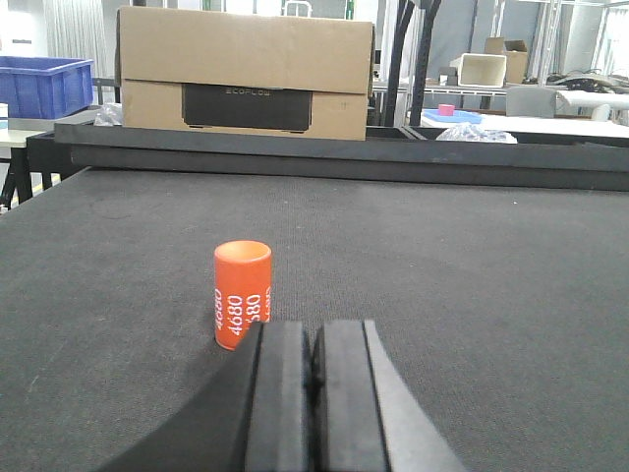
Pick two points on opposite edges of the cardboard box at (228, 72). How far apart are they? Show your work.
Real span ≈ 46.3 cm
Edges: (116, 66), (371, 80)
Span in pixels = √((371 − 116)² + (80 − 66)²) = 255 px
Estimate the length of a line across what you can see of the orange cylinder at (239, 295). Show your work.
Real span ≈ 4.4 cm
Edges: (214, 295), (270, 295)
Span in pixels = 270 − 214 = 56 px
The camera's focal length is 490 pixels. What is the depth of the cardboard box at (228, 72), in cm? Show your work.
Distance from the camera = focal length × real span ÷ span in pixels = 490 × 46.3 ÷ 255 = 89.0 cm
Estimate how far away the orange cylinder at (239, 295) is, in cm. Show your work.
Distance from the camera = focal length × real span ÷ span in pixels = 490 × 4.4 ÷ 56 = 38.5 cm
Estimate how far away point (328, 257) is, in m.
0.571
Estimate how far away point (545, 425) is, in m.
0.325
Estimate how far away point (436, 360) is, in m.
0.387
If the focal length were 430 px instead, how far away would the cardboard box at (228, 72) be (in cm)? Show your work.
Distance from the camera = focal length × real span ÷ span in pixels = 430 × 46.3 ÷ 255 = 78.1 cm
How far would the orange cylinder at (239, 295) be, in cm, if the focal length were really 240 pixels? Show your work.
Distance from the camera = focal length × real span ÷ span in pixels = 240 × 4.4 ÷ 56 = 18.9 cm
